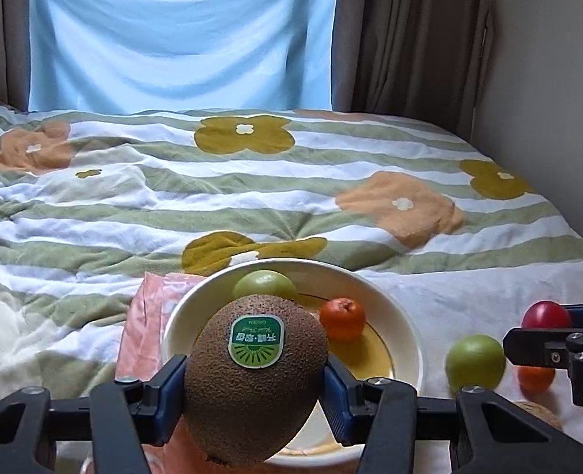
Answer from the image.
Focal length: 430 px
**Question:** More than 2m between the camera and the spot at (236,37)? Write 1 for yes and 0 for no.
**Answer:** 0

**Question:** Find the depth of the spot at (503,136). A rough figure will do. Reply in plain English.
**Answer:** Around 1.4m.

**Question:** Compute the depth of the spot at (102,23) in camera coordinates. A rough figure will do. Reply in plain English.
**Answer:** Around 1.3m.

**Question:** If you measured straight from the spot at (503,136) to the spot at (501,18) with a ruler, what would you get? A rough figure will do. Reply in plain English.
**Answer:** About 0.4m, straight-line.

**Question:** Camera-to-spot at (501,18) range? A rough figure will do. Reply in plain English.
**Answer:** It's 1.3m away.

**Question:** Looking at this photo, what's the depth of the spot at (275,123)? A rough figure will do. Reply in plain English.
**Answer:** It's roughly 1.2m from the lens.

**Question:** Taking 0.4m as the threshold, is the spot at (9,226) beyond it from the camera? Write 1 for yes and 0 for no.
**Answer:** 1

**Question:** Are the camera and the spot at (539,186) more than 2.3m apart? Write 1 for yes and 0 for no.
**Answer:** 0

